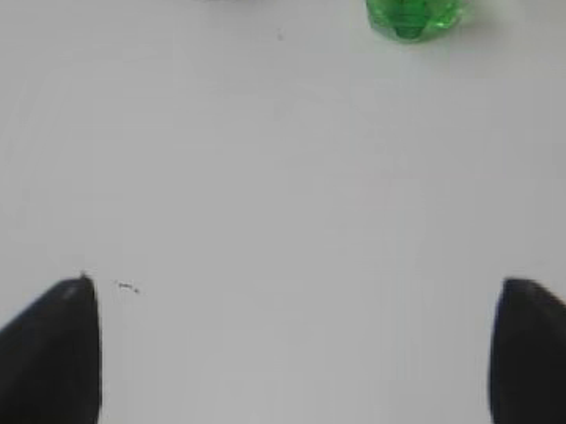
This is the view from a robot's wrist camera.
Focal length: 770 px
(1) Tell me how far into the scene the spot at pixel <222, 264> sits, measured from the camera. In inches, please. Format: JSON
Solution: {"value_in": 15.9}
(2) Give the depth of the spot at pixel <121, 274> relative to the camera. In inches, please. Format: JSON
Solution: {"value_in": 16.0}
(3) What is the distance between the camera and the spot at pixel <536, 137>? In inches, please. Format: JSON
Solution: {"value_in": 16.9}
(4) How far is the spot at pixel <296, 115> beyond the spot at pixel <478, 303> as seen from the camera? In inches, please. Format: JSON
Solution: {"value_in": 3.4}
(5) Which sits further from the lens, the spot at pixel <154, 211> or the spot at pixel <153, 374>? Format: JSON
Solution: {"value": "spot at pixel <154, 211>"}
